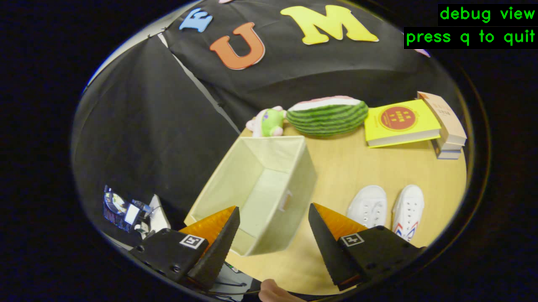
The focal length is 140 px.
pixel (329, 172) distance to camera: 0.36 m
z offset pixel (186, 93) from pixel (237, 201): 0.33 m
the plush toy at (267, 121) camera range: 0.50 m
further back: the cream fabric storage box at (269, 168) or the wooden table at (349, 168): The cream fabric storage box
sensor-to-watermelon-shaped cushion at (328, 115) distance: 0.37 m
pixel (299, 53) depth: 0.44 m
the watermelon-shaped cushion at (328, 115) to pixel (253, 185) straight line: 0.35 m
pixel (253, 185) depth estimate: 0.42 m
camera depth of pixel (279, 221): 0.20 m
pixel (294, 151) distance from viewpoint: 0.31 m
